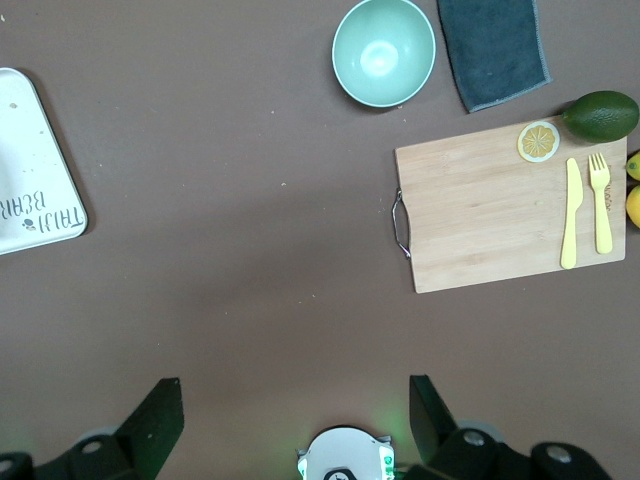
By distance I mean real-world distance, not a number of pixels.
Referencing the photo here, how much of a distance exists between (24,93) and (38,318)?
38.5 cm

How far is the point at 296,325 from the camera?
0.672 meters

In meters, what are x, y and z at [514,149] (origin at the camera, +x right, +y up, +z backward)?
(0.283, 0.136, -0.566)

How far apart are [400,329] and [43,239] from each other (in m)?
0.623

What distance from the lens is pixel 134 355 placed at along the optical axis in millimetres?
704

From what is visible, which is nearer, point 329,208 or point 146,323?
point 329,208

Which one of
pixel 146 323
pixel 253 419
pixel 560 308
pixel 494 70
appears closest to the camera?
pixel 494 70

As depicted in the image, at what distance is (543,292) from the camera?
633 millimetres

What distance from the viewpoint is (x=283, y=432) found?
73.6cm

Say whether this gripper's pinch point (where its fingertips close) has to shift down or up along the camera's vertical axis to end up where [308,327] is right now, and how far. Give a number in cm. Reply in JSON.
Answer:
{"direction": "down", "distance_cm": 8.9}

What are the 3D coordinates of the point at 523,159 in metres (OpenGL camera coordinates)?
(0.298, 0.121, -0.568)

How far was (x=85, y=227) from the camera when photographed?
2.080 ft

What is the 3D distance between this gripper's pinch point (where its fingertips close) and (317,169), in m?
0.466

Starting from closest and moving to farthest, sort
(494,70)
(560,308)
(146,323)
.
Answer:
(494,70), (560,308), (146,323)

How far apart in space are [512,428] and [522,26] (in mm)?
670

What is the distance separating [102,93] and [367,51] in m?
0.400

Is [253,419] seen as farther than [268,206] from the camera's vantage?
Yes

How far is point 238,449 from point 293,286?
0.365m

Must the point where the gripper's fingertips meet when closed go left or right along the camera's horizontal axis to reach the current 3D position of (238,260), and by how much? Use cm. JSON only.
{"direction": "left", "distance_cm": 12.8}

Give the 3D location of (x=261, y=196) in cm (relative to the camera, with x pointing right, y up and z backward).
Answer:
(-9.6, 7.1, -61.3)

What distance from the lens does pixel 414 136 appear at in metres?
0.578

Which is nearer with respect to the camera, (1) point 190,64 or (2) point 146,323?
(1) point 190,64

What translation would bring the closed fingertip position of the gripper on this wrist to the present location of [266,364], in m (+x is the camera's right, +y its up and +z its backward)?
(-0.090, -0.162, -0.533)

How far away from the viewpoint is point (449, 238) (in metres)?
0.608

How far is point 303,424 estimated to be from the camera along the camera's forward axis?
28.68 inches

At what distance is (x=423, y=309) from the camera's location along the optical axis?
2.138 feet

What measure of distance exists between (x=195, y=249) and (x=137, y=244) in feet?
0.324
